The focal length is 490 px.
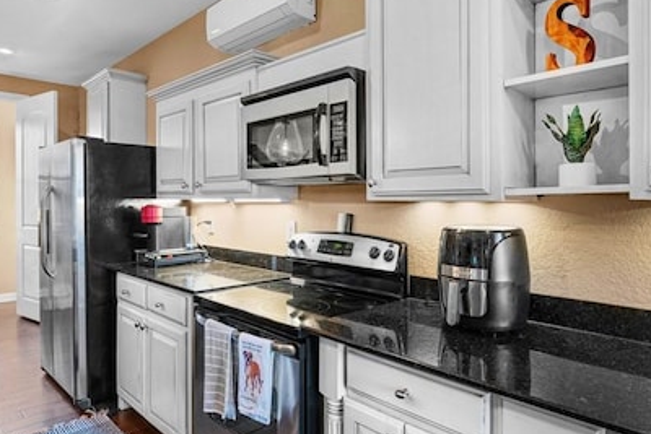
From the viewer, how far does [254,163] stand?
249 centimetres

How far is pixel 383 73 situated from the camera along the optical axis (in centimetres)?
183

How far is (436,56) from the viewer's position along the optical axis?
165cm

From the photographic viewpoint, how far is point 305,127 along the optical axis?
218 centimetres

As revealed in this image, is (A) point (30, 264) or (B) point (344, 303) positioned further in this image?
(A) point (30, 264)

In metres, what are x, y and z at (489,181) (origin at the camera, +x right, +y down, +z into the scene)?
(0.51, -0.11, 1.54)

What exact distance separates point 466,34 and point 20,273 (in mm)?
5530

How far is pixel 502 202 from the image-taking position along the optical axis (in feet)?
5.72

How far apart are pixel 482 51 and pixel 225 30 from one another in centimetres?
184

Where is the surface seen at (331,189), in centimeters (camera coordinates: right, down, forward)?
(3, -14, 254)

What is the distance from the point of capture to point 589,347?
1441 mm

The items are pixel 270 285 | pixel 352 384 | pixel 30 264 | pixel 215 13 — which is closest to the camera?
pixel 352 384

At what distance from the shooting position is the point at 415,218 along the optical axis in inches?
83.3

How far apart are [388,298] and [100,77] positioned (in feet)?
10.2

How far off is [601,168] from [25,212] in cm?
558

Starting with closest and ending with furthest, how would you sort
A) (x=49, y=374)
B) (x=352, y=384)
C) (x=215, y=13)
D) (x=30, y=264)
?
(x=352, y=384), (x=215, y=13), (x=49, y=374), (x=30, y=264)

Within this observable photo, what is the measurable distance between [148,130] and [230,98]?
173cm

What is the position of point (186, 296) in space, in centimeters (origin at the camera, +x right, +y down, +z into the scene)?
(-66, 38, 235)

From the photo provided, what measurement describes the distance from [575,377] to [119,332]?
2.68 meters

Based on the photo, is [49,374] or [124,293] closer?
[124,293]

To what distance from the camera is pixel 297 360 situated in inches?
66.3

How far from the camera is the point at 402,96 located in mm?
1761

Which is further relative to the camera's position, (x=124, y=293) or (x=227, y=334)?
(x=124, y=293)
